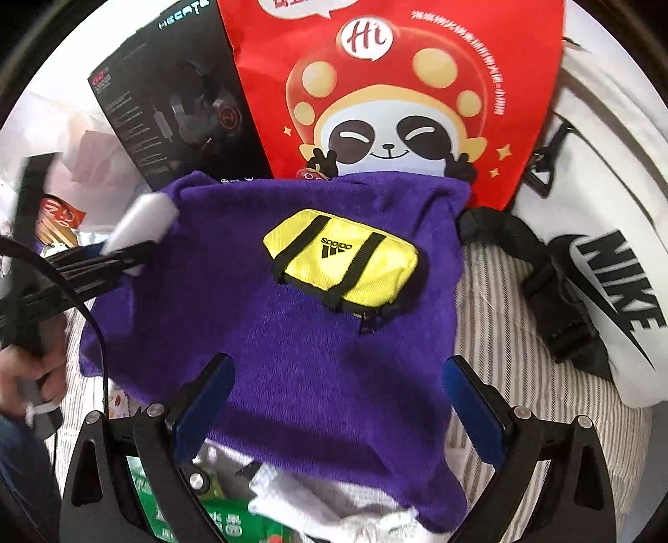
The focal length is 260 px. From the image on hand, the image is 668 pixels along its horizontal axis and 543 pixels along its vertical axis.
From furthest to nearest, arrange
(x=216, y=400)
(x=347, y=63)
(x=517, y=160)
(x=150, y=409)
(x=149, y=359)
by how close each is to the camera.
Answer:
(x=149, y=359) → (x=517, y=160) → (x=347, y=63) → (x=216, y=400) → (x=150, y=409)

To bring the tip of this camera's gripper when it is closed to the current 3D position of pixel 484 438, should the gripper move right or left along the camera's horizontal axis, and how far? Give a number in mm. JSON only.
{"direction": "right", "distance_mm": 49}

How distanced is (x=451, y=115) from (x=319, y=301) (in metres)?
0.166

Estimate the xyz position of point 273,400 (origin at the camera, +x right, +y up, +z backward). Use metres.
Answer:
(-0.045, -0.079, -0.158)

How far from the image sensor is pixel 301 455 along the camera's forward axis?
0.447ft

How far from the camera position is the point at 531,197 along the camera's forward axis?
0.529 ft

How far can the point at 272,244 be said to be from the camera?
0.184m

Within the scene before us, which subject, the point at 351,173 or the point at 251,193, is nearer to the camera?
the point at 351,173

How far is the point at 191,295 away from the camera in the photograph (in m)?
0.208

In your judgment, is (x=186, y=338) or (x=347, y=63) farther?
(x=186, y=338)

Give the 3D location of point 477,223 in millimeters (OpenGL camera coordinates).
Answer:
(117, 51, -191)

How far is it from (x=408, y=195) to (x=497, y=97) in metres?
0.105

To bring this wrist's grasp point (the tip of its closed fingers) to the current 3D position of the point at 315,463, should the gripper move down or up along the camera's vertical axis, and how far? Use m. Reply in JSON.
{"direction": "down", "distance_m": 0.059}

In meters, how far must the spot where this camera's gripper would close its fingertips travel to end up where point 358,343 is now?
0.045

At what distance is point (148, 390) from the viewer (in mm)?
163

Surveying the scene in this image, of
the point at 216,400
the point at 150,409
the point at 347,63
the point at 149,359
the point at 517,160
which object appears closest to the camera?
the point at 150,409

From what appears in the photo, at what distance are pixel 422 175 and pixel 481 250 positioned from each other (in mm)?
87

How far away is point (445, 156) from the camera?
16.6cm

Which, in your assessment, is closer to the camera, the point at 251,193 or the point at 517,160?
the point at 517,160

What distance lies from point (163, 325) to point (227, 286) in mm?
75

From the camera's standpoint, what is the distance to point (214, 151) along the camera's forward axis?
0.219 m

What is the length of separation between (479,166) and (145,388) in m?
0.334

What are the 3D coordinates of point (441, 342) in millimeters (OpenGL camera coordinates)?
(59, -34, -138)

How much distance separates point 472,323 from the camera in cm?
17.4

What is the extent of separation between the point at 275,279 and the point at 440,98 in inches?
6.74

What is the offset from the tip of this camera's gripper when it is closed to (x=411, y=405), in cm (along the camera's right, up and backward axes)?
(4.1, -3.5, -0.5)

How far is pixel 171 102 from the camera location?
0.162 m
